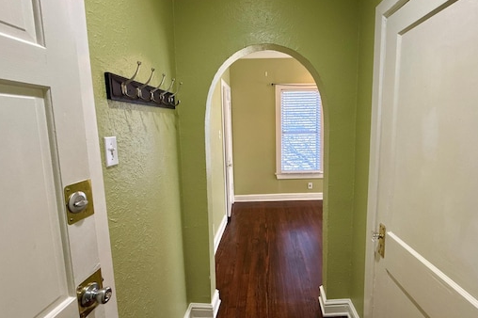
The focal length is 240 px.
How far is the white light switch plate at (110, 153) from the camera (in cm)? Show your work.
Opposite edges: (110, 136), (112, 166)
Real span ≈ 11.3 cm
Apparent span = √((112 - 110)² + (166 - 136)²) = 30 px
Depth = focal length × real span / apparent span = 240 × 11.3 / 30 = 90.4 cm
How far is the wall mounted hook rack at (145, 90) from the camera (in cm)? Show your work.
Opposite edges: (104, 81), (176, 92)
Real span ≈ 32.8 cm
Apparent span = √((176 - 104)² + (92 - 81)²) = 73 px
Depth = focal length × real span / apparent span = 240 × 32.8 / 73 = 107.8 cm
